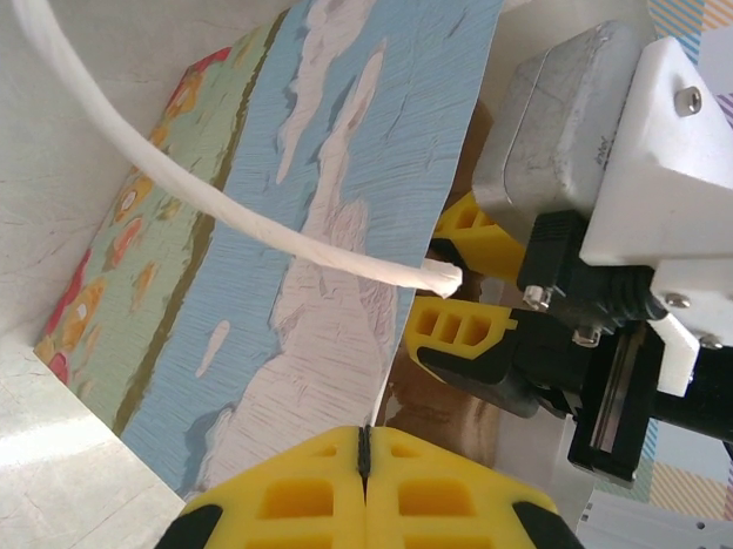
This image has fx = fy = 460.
depth at the spot at pixel 32,306 (cm): 26.4
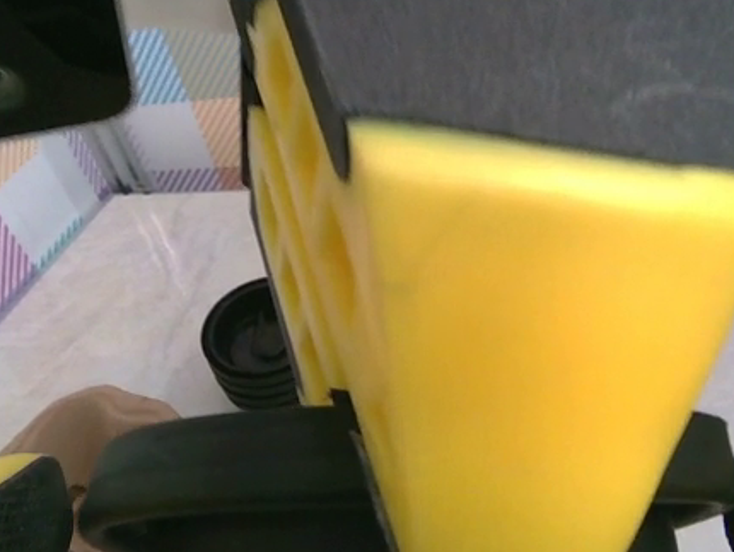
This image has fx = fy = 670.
depth at the spot at pixel 159,354 (cm): 54.9
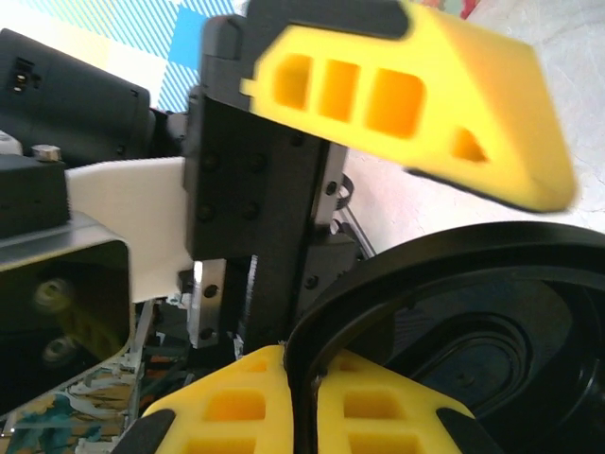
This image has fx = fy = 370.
depth at the spot at pixel 358,60 (cm): 6.7
